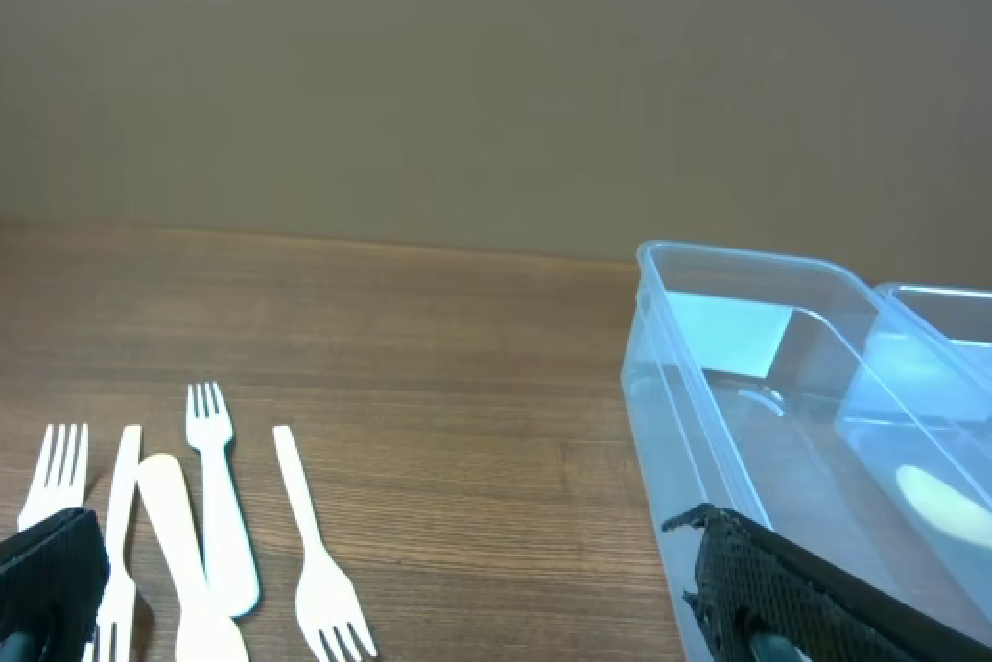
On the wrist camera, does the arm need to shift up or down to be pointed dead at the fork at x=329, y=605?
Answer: Down.
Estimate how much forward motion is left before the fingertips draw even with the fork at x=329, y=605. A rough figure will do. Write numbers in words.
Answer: Twelve centimetres.
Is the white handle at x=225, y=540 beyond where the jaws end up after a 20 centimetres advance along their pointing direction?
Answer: No.
